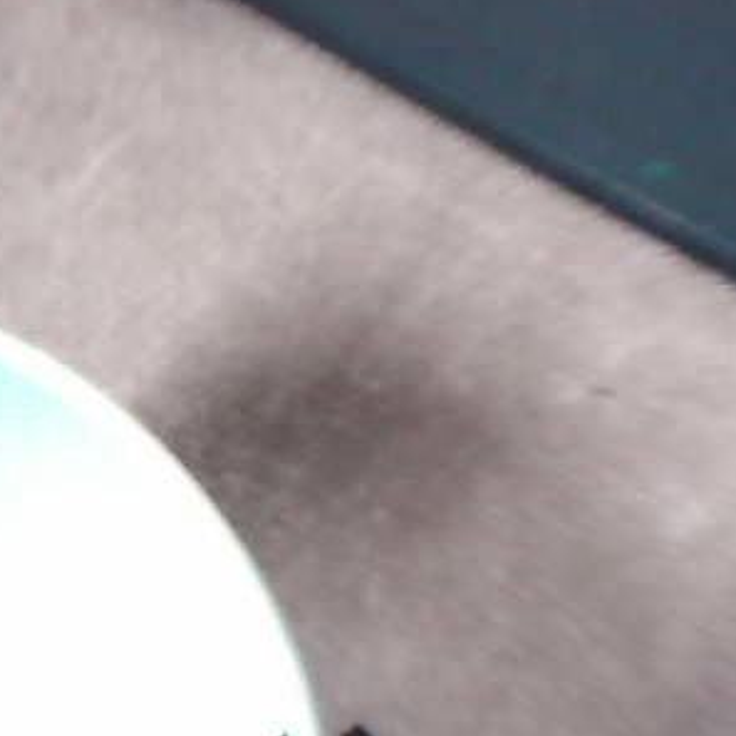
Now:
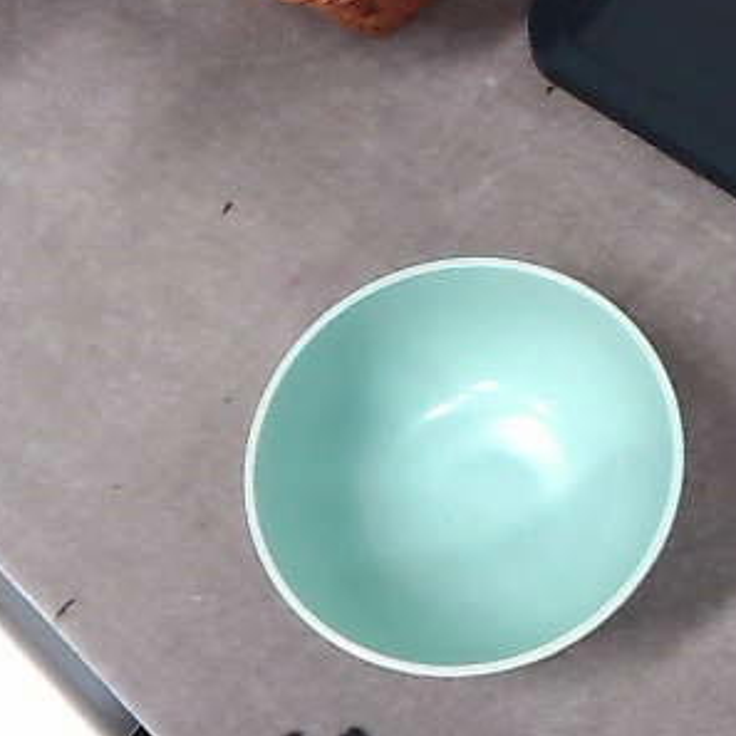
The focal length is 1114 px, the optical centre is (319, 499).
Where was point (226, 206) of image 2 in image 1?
out of view
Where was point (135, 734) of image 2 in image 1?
out of view
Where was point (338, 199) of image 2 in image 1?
out of view
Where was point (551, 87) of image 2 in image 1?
out of view
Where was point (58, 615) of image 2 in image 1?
out of view
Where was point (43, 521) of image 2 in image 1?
out of view
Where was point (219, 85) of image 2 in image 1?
out of view
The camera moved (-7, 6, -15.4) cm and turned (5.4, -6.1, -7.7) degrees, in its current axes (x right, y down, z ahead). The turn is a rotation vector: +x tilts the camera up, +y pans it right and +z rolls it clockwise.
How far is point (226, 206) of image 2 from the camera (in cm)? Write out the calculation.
Same point in image 1: out of view, so can't triangulate
Depth ~ 41.6 cm
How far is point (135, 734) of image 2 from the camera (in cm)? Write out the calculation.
Same point in image 1: out of view, so can't triangulate
Depth ~ 36.9 cm
